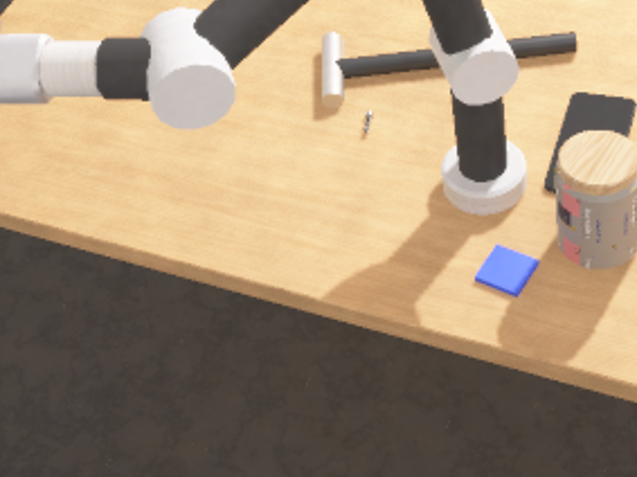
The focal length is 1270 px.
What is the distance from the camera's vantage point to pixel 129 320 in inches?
99.40

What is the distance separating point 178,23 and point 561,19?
68.3 centimetres

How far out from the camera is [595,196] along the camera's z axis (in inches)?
48.29

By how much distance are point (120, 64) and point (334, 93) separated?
50.7 centimetres

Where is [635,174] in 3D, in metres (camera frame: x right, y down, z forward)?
(0.304, -0.062, 1.225)

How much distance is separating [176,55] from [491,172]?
465 millimetres

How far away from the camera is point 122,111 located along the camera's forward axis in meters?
1.578

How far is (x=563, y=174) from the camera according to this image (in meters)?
1.234

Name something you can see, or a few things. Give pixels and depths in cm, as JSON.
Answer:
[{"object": "jar", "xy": [599, 199], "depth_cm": 122.6}, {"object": "tile", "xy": [507, 271], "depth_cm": 131.8}, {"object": "hammer", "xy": [415, 61], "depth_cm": 152.5}]

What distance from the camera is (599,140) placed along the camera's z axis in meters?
1.251

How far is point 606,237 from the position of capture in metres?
1.265

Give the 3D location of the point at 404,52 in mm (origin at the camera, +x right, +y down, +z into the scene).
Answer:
(104, -225, 1530)

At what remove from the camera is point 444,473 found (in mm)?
2206

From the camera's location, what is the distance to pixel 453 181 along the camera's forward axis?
1371 millimetres
